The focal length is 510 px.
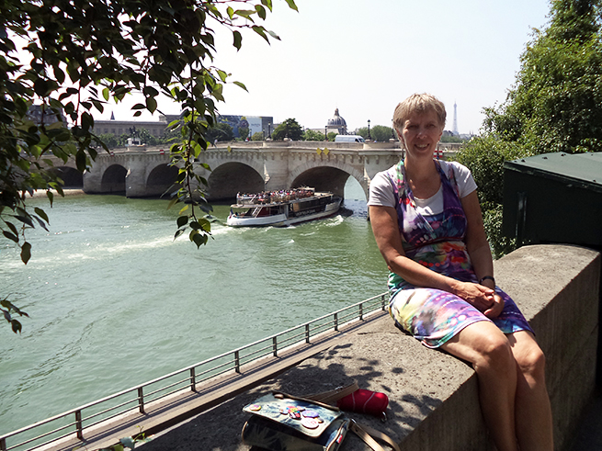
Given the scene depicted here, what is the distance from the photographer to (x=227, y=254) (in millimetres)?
22986

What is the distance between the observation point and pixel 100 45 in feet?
7.62

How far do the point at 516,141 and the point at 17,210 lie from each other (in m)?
12.1

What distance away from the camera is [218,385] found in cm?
797

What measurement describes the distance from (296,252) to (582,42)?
47.5 feet

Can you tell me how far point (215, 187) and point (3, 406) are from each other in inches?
1521

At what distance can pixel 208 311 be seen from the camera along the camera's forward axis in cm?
1529

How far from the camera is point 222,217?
35.8m

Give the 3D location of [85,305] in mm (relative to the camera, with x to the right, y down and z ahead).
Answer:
(-6736, 2501, 16169)

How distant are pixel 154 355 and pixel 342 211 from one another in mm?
26557

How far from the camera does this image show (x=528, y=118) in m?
12.6

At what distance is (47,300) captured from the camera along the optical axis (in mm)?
16843

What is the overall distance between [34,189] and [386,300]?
38.2 feet

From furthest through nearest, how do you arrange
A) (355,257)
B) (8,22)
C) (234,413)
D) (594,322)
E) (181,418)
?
(355,257), (181,418), (594,322), (8,22), (234,413)

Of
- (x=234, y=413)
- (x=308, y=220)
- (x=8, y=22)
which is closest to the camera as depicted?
(x=234, y=413)

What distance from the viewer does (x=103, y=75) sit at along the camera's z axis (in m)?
2.60

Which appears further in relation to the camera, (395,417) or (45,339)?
(45,339)

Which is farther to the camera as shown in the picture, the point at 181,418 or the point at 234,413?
the point at 181,418

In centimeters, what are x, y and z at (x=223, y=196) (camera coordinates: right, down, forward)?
(-742, -284, 4941)

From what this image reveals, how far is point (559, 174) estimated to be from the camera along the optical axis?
168 inches

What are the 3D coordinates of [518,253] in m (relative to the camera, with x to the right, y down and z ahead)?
(1.83, 0.23, 4.31)

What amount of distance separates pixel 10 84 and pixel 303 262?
1954 cm

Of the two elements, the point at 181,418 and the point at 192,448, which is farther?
the point at 181,418
